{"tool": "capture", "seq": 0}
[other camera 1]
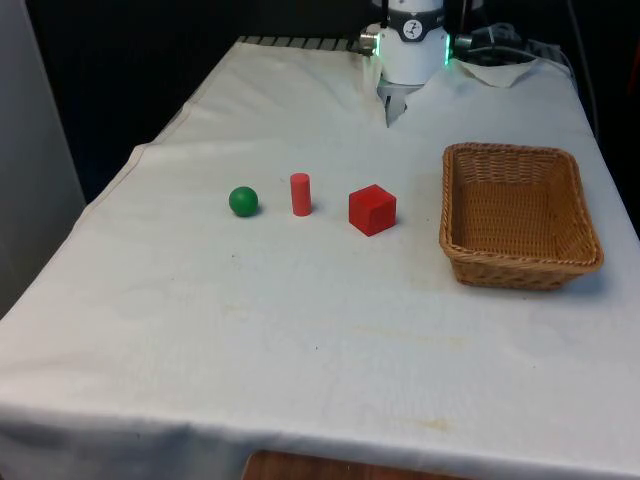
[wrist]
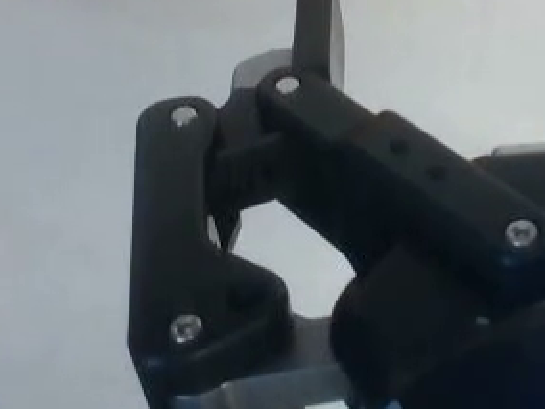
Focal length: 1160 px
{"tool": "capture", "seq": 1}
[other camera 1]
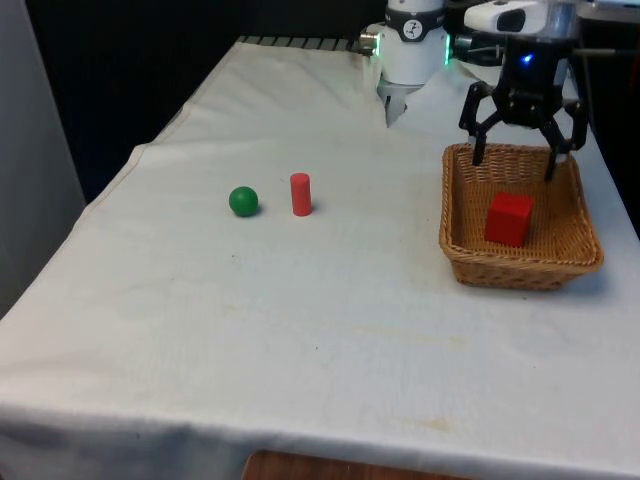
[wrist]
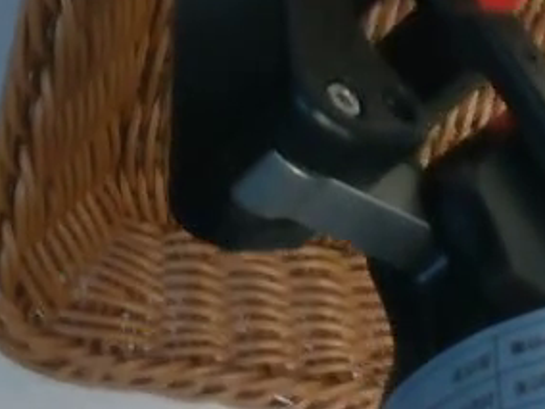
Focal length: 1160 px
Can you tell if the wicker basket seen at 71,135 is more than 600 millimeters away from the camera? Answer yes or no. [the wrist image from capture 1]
no
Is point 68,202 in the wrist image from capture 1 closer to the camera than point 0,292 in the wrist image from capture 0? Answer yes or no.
yes
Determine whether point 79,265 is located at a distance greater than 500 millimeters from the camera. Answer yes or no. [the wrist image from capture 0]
yes
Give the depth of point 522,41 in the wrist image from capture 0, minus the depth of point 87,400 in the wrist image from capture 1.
163 millimeters
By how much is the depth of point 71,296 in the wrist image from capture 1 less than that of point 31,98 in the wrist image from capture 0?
286 millimeters
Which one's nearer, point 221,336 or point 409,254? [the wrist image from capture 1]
point 409,254
